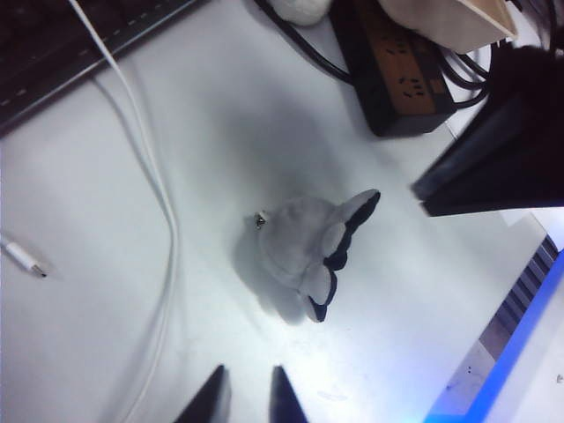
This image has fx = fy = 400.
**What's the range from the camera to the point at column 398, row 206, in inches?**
13.4

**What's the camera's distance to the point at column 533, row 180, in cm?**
18.4

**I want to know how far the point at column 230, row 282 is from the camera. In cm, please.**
26.7

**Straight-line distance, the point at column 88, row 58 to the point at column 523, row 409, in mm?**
413

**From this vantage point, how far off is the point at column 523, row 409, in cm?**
32.4

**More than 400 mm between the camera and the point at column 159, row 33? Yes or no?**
no

